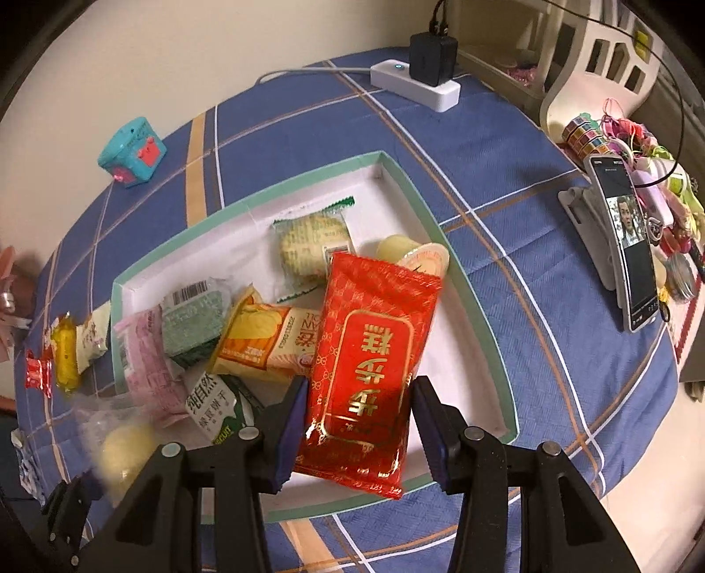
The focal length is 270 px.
1. Sweeping the pink packet at (153,386) away from the red foil packet at (378,307) means moving it which way in the image, left or right?
left
2. Which word wrongly describes where the red foil packet at (378,307) is relative to the pink packet at (153,386), right or left?
left
3. From which side should air be blown at the white tray at (233,243) to move it away from the photo's middle, left or right?
right
